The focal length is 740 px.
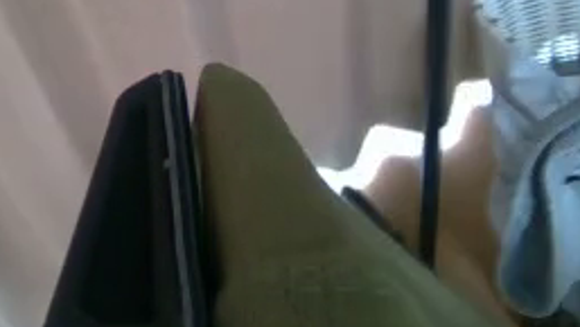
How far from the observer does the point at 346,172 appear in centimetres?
122.4

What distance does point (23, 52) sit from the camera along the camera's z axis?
0.72 metres

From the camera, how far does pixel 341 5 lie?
0.96 metres

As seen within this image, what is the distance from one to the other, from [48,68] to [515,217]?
0.48 metres

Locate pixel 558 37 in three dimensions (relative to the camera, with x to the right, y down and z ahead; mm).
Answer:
(300, -148, 926)

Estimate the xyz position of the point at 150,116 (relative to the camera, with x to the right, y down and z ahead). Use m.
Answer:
(-0.020, -0.007, 0.101)

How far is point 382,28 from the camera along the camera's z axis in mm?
1038

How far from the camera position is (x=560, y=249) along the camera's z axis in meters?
0.69

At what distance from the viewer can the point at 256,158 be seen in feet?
0.32

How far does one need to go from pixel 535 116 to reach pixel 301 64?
1.224ft

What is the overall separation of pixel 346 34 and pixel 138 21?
0.32 metres

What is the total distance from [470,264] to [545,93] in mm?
469

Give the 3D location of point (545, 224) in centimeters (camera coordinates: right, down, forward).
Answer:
(21.2, 5.1, 69.5)

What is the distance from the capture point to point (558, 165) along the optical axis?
0.66 metres

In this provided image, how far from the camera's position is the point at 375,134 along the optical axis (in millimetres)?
1190

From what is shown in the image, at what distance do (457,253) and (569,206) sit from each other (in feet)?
1.53

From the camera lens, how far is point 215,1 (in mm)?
845
